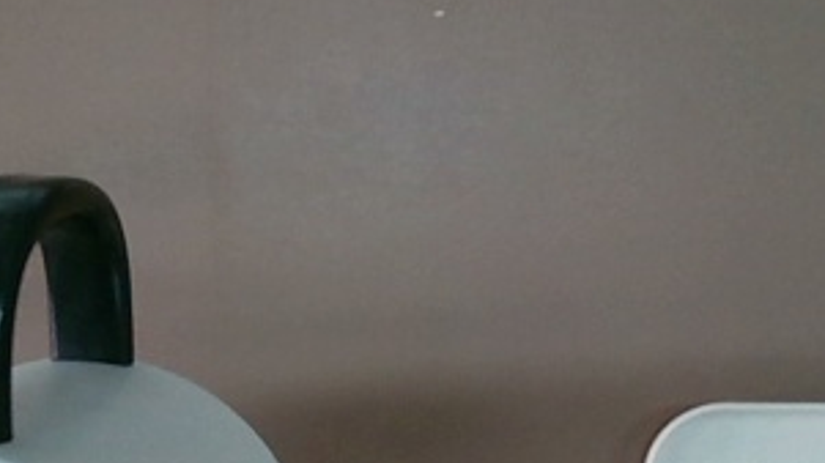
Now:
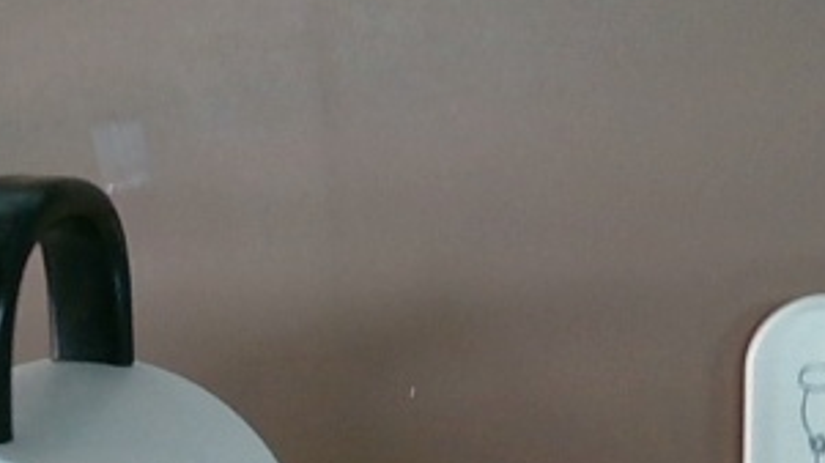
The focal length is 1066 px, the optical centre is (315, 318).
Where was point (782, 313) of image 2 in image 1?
[685, 419]
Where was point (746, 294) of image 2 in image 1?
[649, 397]
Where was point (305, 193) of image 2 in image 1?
[193, 274]
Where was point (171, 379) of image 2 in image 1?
moved
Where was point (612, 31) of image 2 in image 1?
[509, 121]
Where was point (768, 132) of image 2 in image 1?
[673, 229]
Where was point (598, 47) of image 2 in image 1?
[494, 137]
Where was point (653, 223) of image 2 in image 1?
[550, 319]
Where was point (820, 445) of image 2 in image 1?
out of view
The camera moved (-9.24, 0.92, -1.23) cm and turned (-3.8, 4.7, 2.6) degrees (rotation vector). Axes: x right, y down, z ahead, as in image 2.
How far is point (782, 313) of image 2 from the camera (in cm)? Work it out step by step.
Same point in image 1: (685, 419)
Lens distortion: small
Corrected for the turn = (685, 419) rotated by (3.8, -4.7, -2.6) degrees = (591, 332)
Disparity in x = 591 - 782 = -191 px
Pixels from centre = 591 - 315 = 276 px
Depth = (focal length * move right - pixels from centre * move ahead) / disparity = (1066 * (-9.24) - 276 * (-1.23)) / (-191) = (-9849.84 - (-339.48)) / (-191) = -9510.36 / (-191) = 49.8 cm
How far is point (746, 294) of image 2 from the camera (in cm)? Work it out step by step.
Same point in image 1: (649, 397)
Lens distortion: small
Corrected for the turn = (649, 397) rotated by (3.8, -4.7, -2.6) degrees = (556, 312)
Disparity in x = 556 - 746 = -190 px
Pixels from centre = 556 - 315 = 241 px
Depth = (focal length * move right - pixels from centre * move ahead) / disparity = (1066 * (-9.24) - 241 * (-1.23)) / (-190) = (-9849.84 - (-296.43)) / (-190) = -9553.41 / (-190) = 50.3 cm
